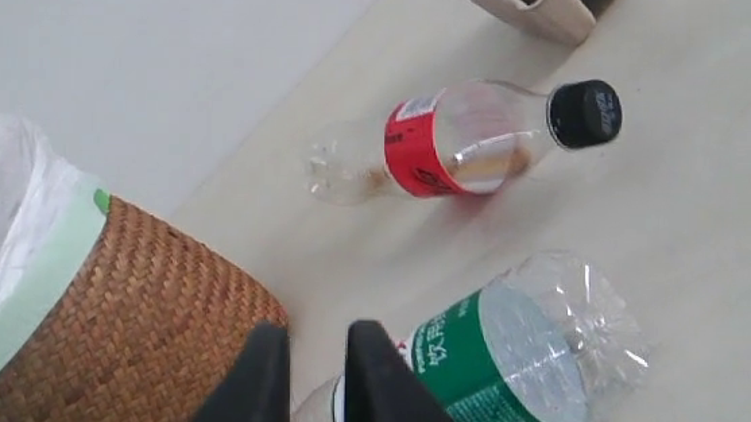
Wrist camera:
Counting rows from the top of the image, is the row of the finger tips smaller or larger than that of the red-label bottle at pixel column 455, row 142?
larger
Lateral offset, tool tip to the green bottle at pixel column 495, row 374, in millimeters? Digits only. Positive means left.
-70
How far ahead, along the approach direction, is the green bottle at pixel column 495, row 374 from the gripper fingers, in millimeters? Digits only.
112
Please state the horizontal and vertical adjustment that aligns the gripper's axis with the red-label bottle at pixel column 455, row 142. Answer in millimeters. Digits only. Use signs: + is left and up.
[-78, -28]
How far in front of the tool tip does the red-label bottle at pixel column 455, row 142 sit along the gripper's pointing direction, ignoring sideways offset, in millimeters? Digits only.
245
